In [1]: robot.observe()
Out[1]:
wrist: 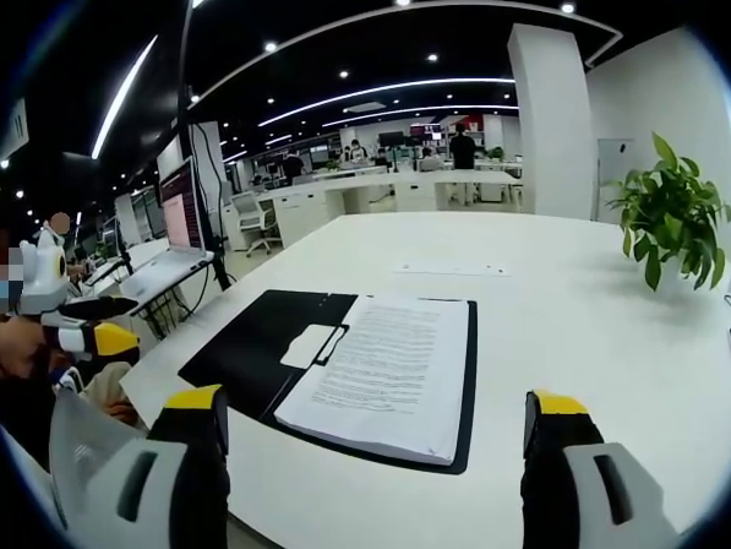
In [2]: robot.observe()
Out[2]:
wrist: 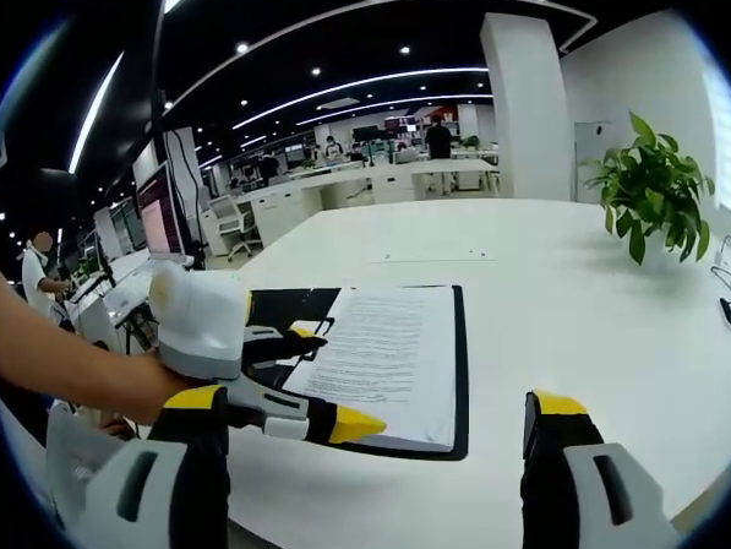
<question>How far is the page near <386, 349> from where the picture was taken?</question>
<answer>0.34 m</answer>
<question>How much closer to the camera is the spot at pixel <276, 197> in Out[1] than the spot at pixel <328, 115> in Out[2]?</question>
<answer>2.52 m</answer>
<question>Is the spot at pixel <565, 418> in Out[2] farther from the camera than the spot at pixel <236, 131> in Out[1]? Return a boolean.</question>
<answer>false</answer>
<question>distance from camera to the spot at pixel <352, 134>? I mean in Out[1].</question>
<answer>5.60 m</answer>
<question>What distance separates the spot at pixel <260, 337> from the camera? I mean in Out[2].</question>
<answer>0.24 m</answer>
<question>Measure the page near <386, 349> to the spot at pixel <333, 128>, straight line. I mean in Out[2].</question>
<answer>6.62 m</answer>
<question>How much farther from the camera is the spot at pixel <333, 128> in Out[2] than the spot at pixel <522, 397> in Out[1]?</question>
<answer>5.46 m</answer>
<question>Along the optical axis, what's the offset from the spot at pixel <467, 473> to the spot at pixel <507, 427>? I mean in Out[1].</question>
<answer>0.04 m</answer>
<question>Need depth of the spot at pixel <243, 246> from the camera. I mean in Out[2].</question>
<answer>3.30 m</answer>
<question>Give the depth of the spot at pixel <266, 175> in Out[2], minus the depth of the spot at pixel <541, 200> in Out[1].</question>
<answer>2.45 m</answer>
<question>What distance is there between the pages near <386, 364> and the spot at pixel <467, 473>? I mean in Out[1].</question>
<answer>0.18 m</answer>
